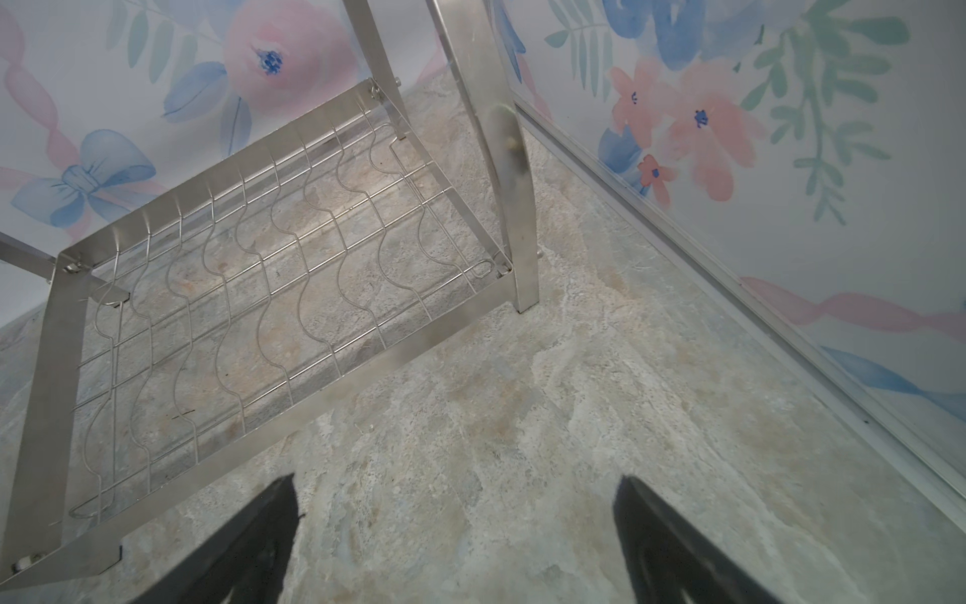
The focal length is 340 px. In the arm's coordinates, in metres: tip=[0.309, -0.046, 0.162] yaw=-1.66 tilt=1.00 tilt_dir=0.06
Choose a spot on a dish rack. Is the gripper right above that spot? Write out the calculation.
Dish rack: at (297, 271)
Spot straight below the gripper: (505, 502)
Error right in the picture ≈ -0.202 m
Error up in the picture ≈ 0.202 m
Picture right, in the arm's axes = (cos(yaw), sin(yaw)) = (cos(-1.66), sin(-1.66)) = (-0.089, -0.996)
Picture up, in the arm's axes = (-sin(yaw), cos(yaw)) = (0.996, -0.089)
Move = error right * picture right + error up * picture up = -0.202 * (-0.089, -0.996) + 0.202 * (0.996, -0.089) = (0.219, 0.183) m
Goal = tip + move = (0.309, -0.046) + (0.219, 0.183) = (0.528, 0.137) m
Distance to move = sqrt(0.219^2 + 0.183^2) = 0.285 m
Lined up (within 0.02 m)? 0.285 >= 0.02, so no
